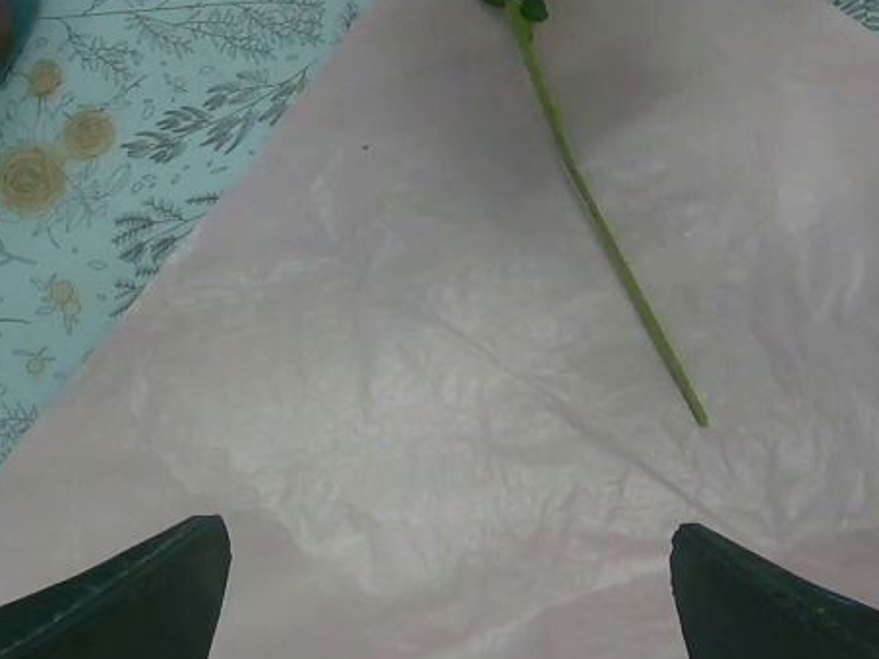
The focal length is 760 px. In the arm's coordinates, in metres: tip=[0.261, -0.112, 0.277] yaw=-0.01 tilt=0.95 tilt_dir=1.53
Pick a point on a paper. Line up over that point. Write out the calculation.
Paper: at (394, 369)
Going straight down, the gripper lands at: (433, 512)
Offset right in the image ≈ -0.021 m
Offset up in the image ≈ 0.076 m
Image right, in the arm's axes = (cos(yaw), sin(yaw)) = (cos(-0.01), sin(-0.01)) = (1.000, -0.010)
Image up, in the arm's axes = (-sin(yaw), cos(yaw)) = (0.010, 1.000)
Move = offset right · image right + offset up · image up = -0.021 · (1.000, -0.010) + 0.076 · (0.010, 1.000) = (-0.020, 0.076) m
Target = tip + move = (0.261, -0.112) + (-0.020, 0.076) = (0.241, -0.036) m
Distance to move = √((-0.020)² + 0.076²) = 0.079 m
Lined up before the move (within 0.02 m)? 0.079 ≥ 0.02, so no
